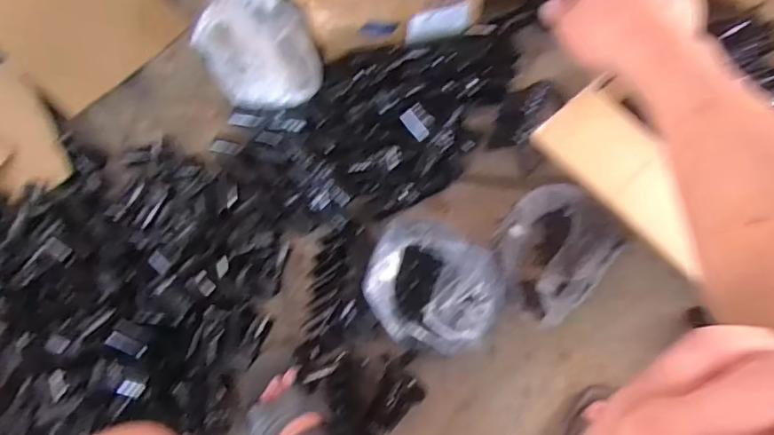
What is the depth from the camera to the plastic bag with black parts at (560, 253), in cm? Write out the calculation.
Opposite edges: (608, 210), (521, 308)
True span across the line of sight: about 18.9 cm
Span in the image = sqrt((608 - 521)^2 + (308 - 210)^2) = 131 px
Focal length: about 510 px
Depth = focal length * true span / span in the image = 510 * 18.9 / 131 = 73.6 cm
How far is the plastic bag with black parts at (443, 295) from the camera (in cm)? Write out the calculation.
Opposite edges: (371, 254), (495, 323)
True span across the line of sight: about 19.0 cm
Span in the image = sqrt((495 - 371)^2 + (323 - 254)^2) = 142 px
Depth = focal length * true span / span in the image = 510 * 19.0 / 142 = 68.2 cm
